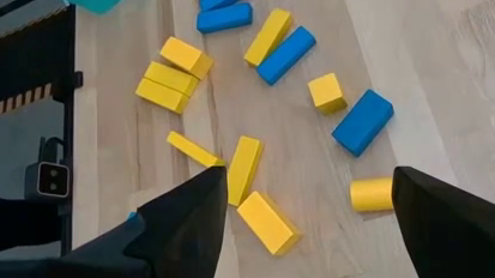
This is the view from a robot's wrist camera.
If this photo were flipped left-to-right, would the blue block at (370, 113) be to the left or right of the short yellow block at (182, 53)?
=> left
Tracing a straight line with your finger from the short yellow block at (182, 53) toward the blue block at (370, 113), do you move right or left?
=> right
